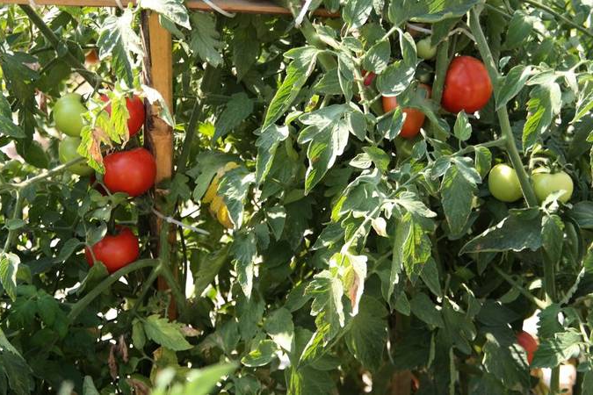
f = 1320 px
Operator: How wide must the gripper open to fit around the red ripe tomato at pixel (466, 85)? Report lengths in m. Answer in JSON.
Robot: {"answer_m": 0.07}
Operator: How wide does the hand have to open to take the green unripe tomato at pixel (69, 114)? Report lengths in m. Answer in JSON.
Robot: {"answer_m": 0.06}
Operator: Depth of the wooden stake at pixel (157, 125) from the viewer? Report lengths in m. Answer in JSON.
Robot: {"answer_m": 1.90}
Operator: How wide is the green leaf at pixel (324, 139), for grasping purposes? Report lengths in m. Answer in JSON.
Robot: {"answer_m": 0.06}
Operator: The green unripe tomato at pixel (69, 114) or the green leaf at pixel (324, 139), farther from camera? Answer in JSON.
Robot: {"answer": "green unripe tomato"}
